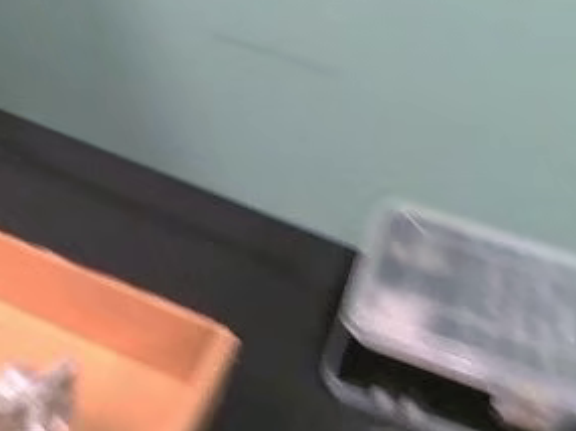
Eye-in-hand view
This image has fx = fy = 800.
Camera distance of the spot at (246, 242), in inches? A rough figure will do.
Roughly 17 inches.
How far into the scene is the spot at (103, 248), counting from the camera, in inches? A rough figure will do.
Somewhere near 16 inches.
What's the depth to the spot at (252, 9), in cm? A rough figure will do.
About 68 centimeters.
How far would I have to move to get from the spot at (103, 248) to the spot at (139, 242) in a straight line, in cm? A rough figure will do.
Close to 2 centimeters.
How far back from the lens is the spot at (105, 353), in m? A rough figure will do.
It's roughly 0.35 meters from the lens.
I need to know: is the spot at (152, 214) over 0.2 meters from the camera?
yes
